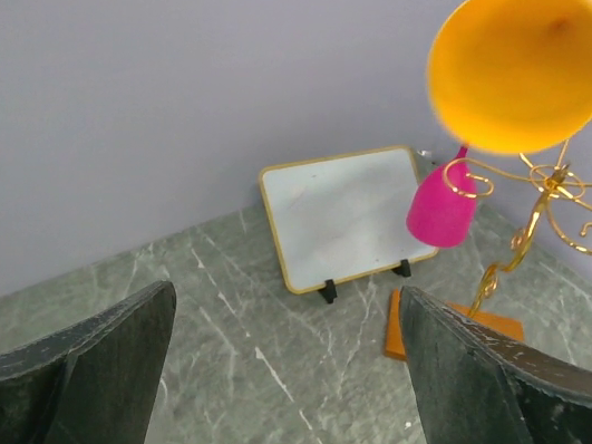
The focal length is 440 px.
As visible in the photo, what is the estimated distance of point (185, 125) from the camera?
659 millimetres

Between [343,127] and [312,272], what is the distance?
321mm

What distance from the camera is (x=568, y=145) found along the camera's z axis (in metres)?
0.809

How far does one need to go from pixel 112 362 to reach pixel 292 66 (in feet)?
2.188

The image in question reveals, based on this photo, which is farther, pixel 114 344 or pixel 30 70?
pixel 30 70

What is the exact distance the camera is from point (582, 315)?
751mm

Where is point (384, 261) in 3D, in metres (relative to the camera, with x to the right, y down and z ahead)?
(0.151, 0.069, 0.750)

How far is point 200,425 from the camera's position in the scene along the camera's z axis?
55.2cm

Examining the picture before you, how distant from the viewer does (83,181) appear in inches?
24.36

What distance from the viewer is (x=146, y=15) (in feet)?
1.739

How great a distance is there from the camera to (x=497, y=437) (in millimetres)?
78

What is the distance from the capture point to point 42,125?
54.0 centimetres

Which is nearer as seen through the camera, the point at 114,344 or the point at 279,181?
the point at 114,344

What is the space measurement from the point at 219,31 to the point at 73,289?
44.8 cm

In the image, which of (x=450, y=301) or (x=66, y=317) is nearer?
(x=66, y=317)

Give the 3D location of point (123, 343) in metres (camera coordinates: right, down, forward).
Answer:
(-0.043, 0.030, 0.105)

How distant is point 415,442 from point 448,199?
32.1 centimetres

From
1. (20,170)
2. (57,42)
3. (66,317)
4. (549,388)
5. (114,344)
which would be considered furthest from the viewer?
(66,317)

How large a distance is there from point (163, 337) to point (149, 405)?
0.020 meters

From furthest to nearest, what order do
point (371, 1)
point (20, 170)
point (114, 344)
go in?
point (371, 1) → point (20, 170) → point (114, 344)

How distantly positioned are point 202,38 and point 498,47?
1.516 feet

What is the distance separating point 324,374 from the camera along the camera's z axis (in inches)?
24.49

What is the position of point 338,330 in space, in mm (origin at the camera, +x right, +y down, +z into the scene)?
(66, 170, 677)
